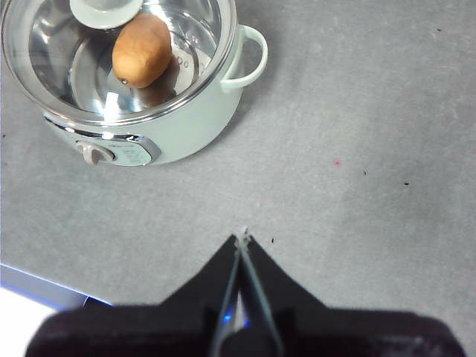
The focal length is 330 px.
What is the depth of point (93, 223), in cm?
42.7
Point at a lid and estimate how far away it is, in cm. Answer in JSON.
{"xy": [58, 57], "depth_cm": 40.5}
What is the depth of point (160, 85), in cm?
42.8
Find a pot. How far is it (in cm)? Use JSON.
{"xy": [161, 123], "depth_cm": 32.8}
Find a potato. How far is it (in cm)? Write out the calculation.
Location: (143, 47)
Edges: (116, 76), (166, 26)
Apparent size = √((166 − 116)² + (76 − 26)²) = 71 px
True size ≈ 8.4 cm
Distance = focal length × true size / apparent size = 330 × 8.4 / 71 = 39.0 cm
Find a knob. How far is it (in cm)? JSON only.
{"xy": [93, 152], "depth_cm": 35.2}
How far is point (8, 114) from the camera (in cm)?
47.1
